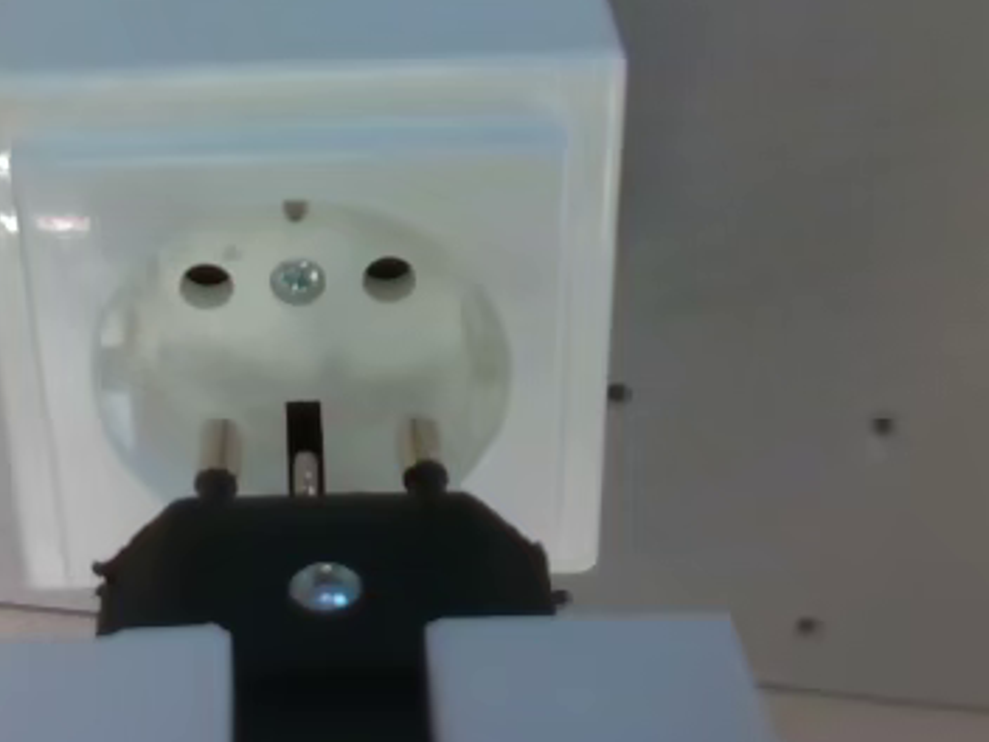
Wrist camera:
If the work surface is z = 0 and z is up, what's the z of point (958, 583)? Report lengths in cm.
about 0.0 cm
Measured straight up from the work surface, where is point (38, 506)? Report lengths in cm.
about 4.8 cm
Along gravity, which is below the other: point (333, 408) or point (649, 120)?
point (649, 120)
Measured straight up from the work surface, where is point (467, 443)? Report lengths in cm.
about 4.7 cm
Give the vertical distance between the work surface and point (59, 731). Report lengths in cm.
about 11.0 cm
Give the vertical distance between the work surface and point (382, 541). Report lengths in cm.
about 9.0 cm
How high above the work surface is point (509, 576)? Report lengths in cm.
about 9.4 cm
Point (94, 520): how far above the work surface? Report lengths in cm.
about 4.9 cm
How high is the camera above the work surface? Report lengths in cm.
about 18.2 cm
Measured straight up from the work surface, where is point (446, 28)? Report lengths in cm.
about 3.6 cm
